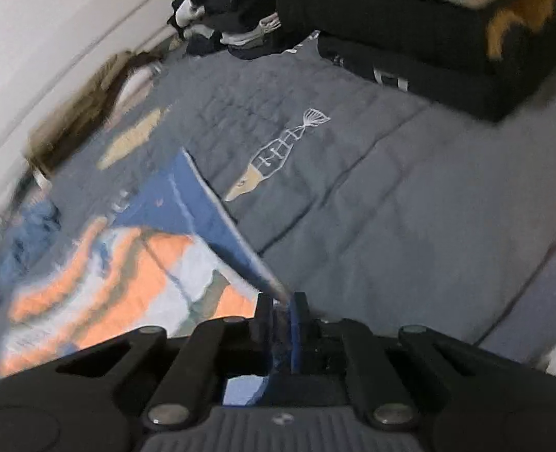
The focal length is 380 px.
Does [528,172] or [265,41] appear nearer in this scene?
[528,172]

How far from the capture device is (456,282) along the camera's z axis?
188mm

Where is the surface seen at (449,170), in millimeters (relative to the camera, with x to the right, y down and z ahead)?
(113, -36, 236)

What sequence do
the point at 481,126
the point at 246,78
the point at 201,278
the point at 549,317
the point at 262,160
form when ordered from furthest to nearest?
the point at 246,78 > the point at 262,160 > the point at 201,278 > the point at 481,126 > the point at 549,317

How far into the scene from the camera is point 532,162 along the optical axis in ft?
0.65

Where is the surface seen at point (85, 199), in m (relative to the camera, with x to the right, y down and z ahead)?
(-0.419, -0.054, 0.766)

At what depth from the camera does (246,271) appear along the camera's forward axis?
0.954 feet

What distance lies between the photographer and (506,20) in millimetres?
186

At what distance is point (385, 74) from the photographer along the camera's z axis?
0.35m

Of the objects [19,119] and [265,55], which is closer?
[265,55]

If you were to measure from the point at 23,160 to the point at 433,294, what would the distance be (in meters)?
1.93

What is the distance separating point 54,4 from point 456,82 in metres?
1.89

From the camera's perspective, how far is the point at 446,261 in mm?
199

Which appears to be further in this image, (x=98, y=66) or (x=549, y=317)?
(x=98, y=66)

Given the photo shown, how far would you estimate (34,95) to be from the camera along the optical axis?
1.48 metres

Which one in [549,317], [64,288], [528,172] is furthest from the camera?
[64,288]

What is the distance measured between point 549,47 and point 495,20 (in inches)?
2.56

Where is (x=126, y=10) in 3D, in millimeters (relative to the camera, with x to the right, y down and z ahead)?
(-709, -993, 1490)

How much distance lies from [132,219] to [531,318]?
1.593 ft

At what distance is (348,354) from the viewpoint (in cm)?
8.1

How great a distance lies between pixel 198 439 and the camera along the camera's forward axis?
0.172 ft

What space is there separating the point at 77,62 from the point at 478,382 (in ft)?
6.23

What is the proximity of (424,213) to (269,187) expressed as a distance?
0.17 metres
